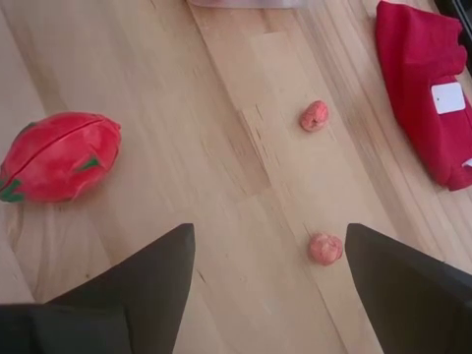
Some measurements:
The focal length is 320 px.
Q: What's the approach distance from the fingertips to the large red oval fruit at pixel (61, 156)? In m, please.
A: approximately 0.069m
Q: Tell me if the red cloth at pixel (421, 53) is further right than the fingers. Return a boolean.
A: true
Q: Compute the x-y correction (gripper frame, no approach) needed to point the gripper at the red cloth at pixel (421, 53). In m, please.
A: 0.186m to the right, 0.064m up
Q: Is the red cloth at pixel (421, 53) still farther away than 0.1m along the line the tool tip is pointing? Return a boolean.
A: true
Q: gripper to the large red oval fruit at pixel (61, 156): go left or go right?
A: left
